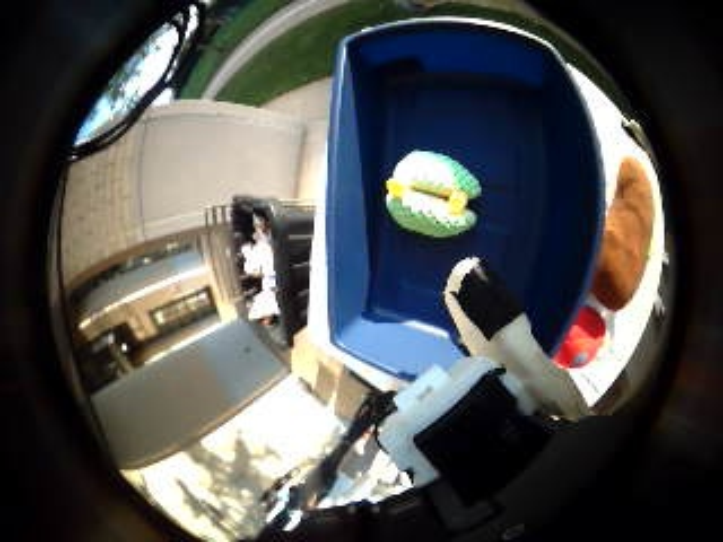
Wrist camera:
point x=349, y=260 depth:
20.4 cm
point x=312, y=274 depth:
34.7 cm
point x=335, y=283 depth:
19.2 cm
